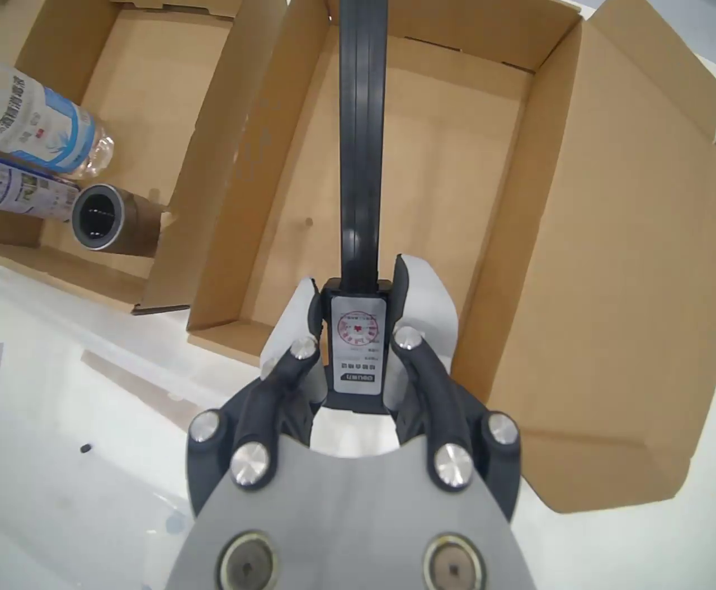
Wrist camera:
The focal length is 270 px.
(1) How much farther from the viewer is the spot at pixel <197, 75> than the spot at pixel <610, 66>? Tell me briefly.
Solution: by 7.4cm
(2) does the spot at pixel <580, 229> sit closer to the lens than the spot at pixel <290, 350> does
Solution: No
(3) Range to the spot at pixel <405, 329>? Tell me briefly.
Solution: Estimated at 8.8cm.
(4) Depth to the spot at pixel <197, 298>, please. Tell me briefly.
Solution: It's about 18.8cm away.
(5) What's the distance between the spot at pixel <610, 66> and the spot at pixel <197, 298>? Tell me briefly.
Solution: Looks like 34.9cm.
(6) What's the camera's distance to the spot at pixel <558, 155>? Tell me briefly.
Solution: Its depth is about 17.3cm.
(7) Tell me the distance between the spot at pixel <580, 229> and the spot at pixel <558, 155>. Tell me briefly.
Solution: approx 5.2cm
